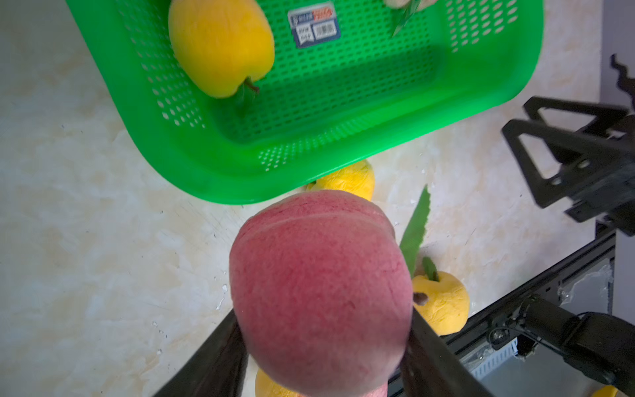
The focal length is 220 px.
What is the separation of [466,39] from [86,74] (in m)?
0.387

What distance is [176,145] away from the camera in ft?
0.465

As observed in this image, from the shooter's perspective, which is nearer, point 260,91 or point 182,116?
point 182,116

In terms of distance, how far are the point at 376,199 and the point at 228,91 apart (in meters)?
0.208

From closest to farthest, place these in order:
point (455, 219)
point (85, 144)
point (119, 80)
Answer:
point (119, 80)
point (85, 144)
point (455, 219)

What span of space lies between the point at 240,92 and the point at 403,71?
0.197 meters

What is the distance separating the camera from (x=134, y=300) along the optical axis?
22.4 cm

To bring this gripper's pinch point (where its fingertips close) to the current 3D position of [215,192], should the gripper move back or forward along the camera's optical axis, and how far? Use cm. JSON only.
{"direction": "forward", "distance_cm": 4.9}

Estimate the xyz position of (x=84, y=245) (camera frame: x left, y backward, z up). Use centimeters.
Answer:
(21.7, -20.4, -4.7)

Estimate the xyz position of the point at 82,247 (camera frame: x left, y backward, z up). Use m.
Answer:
(0.218, -0.204, -0.049)

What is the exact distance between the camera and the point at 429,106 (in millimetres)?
214

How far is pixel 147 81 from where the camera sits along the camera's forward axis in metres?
0.136

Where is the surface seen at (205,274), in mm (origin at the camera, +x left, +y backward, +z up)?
(124, -242, -84)

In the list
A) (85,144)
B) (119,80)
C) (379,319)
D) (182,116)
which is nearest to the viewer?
(379,319)

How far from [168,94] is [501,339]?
0.586 meters

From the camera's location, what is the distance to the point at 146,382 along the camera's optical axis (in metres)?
0.240

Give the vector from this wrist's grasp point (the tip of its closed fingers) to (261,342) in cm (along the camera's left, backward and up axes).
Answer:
(1.9, 2.4, 0.5)

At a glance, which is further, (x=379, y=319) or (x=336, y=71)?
(x=336, y=71)

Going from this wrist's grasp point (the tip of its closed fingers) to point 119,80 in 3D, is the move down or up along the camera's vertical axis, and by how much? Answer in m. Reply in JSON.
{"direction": "up", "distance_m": 0.109}

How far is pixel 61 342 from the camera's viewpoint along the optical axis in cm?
21.0

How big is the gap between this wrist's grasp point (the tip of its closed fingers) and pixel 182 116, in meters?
0.160

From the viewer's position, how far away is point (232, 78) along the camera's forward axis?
176mm

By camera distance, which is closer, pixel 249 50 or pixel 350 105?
pixel 249 50

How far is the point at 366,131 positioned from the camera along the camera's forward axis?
0.190m

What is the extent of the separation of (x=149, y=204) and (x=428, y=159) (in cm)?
33.8

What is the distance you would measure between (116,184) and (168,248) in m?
0.073

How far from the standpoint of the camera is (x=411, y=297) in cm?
7.8
